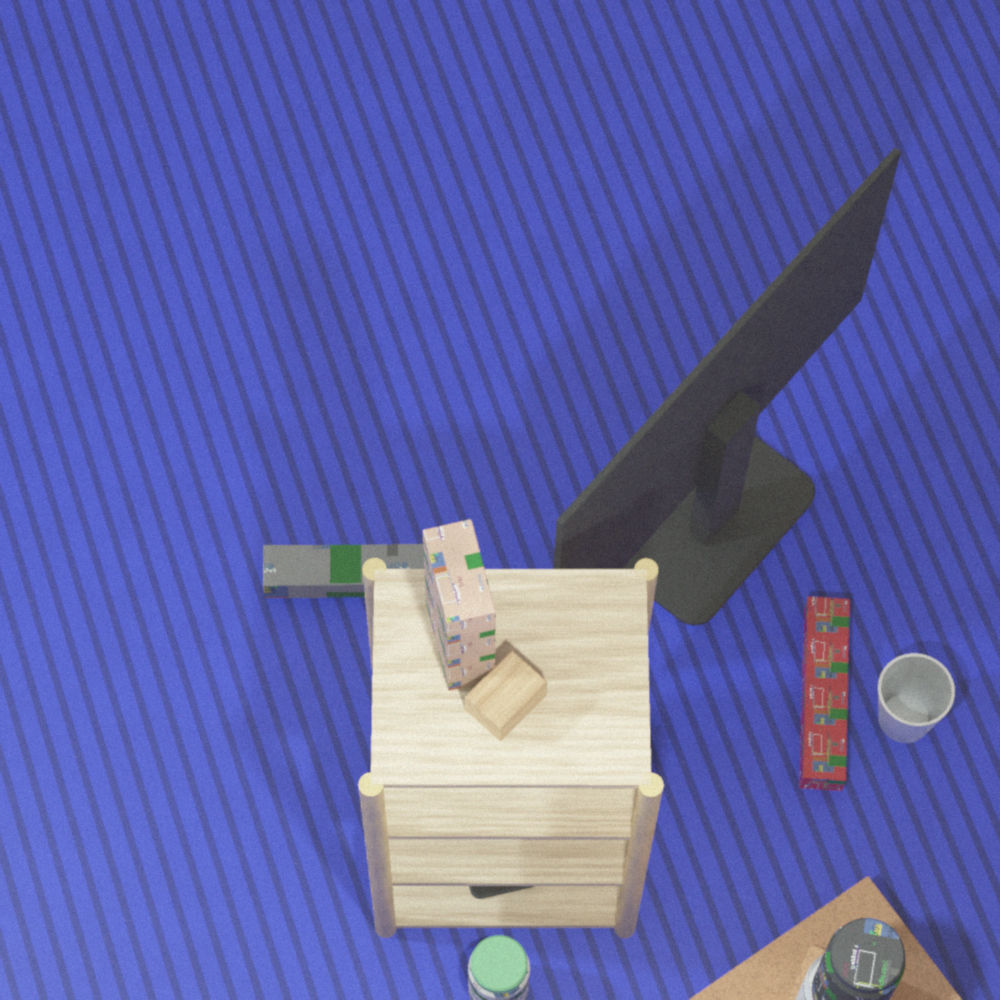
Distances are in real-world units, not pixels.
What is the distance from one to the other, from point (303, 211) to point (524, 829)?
0.916 meters

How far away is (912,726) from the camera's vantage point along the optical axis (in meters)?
3.011

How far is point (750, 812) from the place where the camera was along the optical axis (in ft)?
10.047

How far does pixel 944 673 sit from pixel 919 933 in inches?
10.50

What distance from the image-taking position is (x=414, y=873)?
9.386ft

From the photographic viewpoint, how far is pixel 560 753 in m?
2.579

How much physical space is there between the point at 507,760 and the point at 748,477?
72.2 centimetres

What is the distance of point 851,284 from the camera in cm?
305.6

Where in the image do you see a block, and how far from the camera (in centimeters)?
(506,695), 255.9 centimeters

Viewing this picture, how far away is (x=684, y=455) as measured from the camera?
2.927 metres

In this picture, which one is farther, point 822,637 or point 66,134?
point 66,134

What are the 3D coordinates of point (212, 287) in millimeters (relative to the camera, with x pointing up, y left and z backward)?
(237, 321, -3296)

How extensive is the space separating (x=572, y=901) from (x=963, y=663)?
0.494 m

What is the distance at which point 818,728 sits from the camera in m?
3.059

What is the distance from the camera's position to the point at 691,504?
10.456ft

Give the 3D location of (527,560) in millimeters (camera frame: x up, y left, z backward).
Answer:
(-65, -30, -3171)

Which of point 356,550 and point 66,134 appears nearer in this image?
point 356,550
